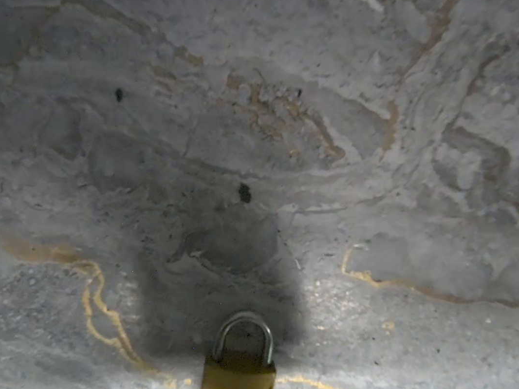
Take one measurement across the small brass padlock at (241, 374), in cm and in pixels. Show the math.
Real size ≈ 2.5 cm
Opposite edges: (203, 367), (275, 381)
Size in pixels = √((275 - 203)² + (381 - 367)²) = 73 px
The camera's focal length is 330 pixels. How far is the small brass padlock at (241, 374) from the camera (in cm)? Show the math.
Distance from the camera = focal length × real size / size in pixels = 330 × 2.5 / 73 = 11.3 cm
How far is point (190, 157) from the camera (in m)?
0.100
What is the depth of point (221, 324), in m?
0.115
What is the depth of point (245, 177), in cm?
10.3
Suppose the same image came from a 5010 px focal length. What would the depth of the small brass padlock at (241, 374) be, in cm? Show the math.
Distance from the camera = focal length × real size / size in pixels = 5010 × 2.5 / 73 = 171.6 cm
